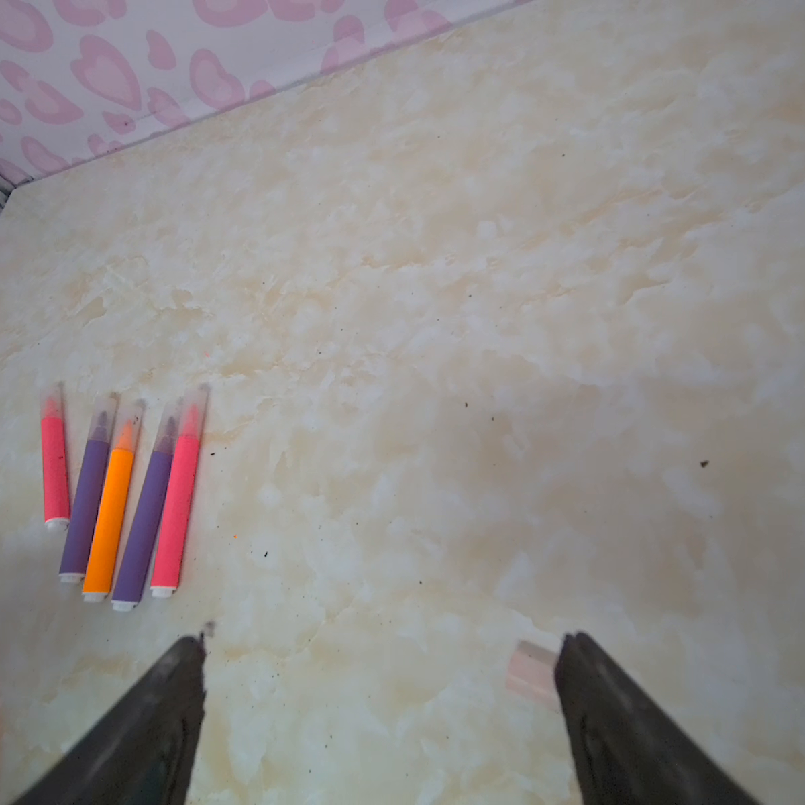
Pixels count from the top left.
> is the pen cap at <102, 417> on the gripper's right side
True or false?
False
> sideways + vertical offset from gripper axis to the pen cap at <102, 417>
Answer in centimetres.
21.9 cm left / 8.6 cm down
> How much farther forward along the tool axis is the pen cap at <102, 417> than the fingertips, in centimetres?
26.1 cm
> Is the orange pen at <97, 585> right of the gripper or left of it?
Left
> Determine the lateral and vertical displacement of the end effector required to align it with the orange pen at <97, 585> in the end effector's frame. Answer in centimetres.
18.4 cm left / 14.8 cm down
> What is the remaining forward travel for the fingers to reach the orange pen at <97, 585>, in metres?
0.157 m
